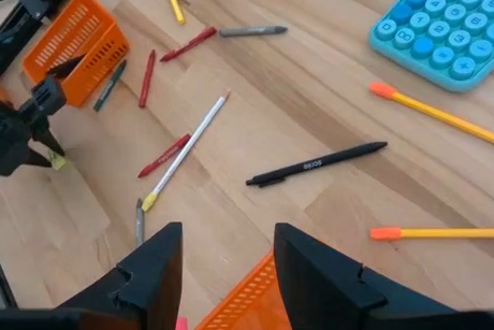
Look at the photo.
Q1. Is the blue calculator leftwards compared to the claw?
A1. no

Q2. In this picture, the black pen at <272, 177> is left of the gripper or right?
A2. right

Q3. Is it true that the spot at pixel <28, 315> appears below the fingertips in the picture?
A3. yes

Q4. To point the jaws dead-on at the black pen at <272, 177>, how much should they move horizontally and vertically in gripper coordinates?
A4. right: 6.9 cm, down: 7.7 cm

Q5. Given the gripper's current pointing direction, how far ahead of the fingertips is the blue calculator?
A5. 25.1 cm

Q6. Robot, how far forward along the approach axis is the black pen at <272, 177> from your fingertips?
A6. 25.6 cm

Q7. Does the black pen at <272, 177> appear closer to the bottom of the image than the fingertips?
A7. no

